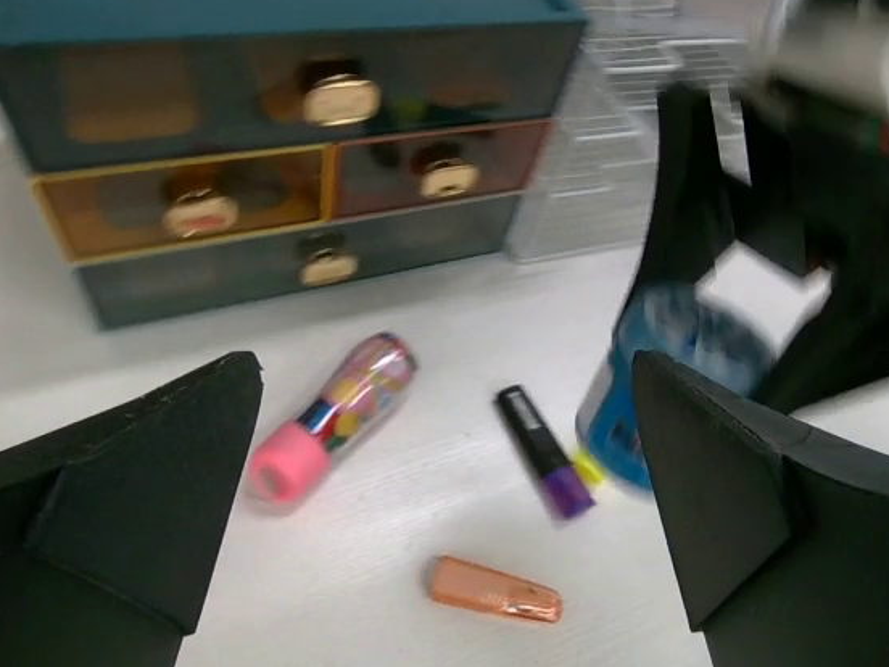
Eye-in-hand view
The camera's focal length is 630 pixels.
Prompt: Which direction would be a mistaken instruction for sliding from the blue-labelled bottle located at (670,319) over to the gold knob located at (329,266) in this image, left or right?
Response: Right.

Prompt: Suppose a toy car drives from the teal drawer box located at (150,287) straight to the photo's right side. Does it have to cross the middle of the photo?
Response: Yes.

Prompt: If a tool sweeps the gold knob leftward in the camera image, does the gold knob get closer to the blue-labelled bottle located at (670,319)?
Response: No.

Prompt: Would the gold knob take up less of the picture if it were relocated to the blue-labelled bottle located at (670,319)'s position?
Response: No.

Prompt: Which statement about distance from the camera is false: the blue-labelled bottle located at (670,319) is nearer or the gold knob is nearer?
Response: The gold knob is nearer.

